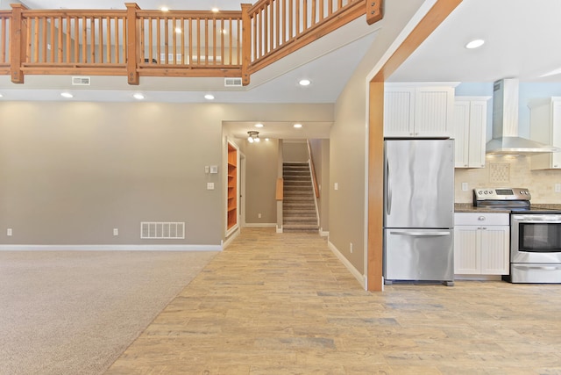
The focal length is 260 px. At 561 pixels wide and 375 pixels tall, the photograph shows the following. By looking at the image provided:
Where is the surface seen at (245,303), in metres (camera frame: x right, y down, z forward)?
(-0.34, 1.15, 2.54)

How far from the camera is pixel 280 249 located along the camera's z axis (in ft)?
15.6

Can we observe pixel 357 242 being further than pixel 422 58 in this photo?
Yes

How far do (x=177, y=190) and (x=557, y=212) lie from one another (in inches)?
212

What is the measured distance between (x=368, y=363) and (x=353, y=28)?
9.26 feet

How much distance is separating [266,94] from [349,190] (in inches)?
78.6

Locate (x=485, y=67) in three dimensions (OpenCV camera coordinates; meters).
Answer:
(2.32, -1.36, 2.89)

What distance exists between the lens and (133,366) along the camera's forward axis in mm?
1648

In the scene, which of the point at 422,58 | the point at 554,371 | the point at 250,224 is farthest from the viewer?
the point at 250,224

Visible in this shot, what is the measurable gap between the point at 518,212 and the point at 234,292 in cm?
349

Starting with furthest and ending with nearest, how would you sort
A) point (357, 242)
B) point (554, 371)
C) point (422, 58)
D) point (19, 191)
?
point (19, 191) → point (357, 242) → point (422, 58) → point (554, 371)

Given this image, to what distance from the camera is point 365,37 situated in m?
2.44

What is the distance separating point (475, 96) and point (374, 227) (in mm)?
2363

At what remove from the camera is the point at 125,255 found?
4266 mm

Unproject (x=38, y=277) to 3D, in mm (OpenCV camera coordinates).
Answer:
(-3073, 1134, 3240)

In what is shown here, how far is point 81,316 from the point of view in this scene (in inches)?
89.9

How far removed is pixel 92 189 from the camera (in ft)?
15.0

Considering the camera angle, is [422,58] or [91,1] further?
[91,1]

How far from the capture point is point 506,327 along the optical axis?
7.07 feet

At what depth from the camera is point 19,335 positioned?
6.54 ft

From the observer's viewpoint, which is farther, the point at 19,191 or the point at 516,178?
the point at 19,191

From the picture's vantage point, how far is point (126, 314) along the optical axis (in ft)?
7.60

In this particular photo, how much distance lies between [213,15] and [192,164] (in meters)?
2.37
